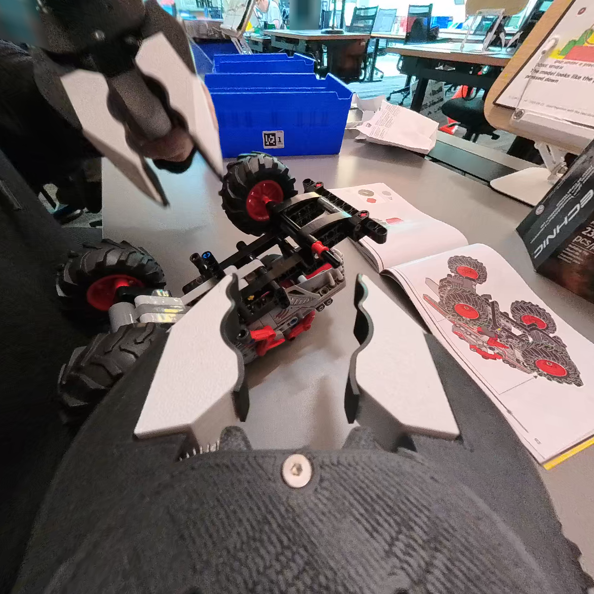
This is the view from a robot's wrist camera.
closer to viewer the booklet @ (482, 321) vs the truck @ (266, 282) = The truck
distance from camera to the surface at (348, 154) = 516 mm
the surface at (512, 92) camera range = 343 mm
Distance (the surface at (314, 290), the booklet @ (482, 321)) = 168 mm
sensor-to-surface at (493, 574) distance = 38 mm
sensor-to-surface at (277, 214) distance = 167 mm
